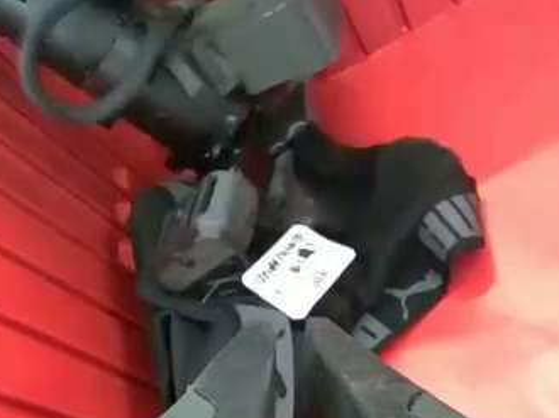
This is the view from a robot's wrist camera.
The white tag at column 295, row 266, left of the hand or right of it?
right

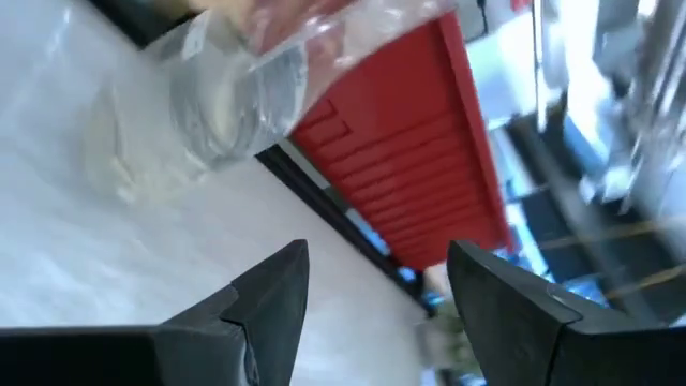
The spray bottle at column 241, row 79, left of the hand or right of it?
left

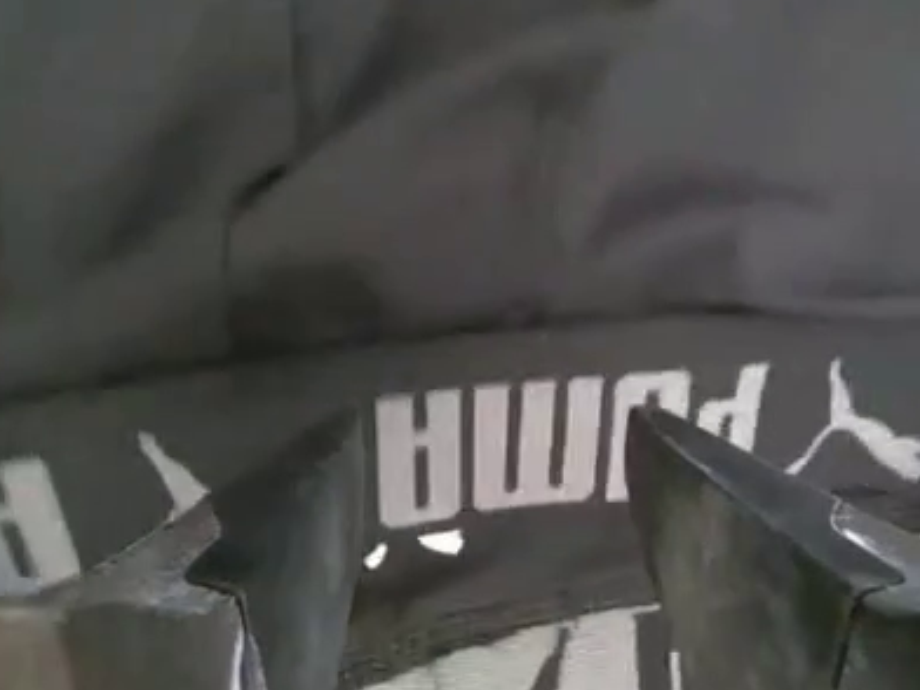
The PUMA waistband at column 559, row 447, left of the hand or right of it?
right

